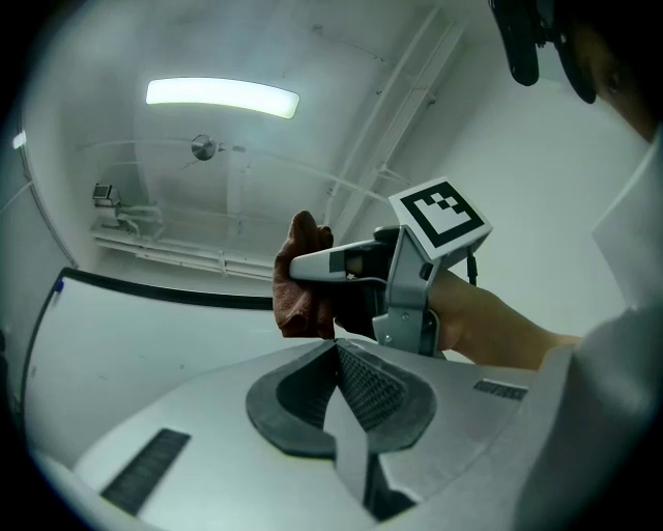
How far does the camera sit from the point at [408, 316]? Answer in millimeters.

118 millimeters.

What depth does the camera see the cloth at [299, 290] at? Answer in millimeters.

165 millimeters.

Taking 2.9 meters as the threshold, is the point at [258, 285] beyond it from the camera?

No.

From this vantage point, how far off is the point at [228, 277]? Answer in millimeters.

1825 millimeters.

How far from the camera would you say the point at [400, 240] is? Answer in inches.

4.6 inches.

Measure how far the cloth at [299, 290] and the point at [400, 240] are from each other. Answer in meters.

0.111 meters.

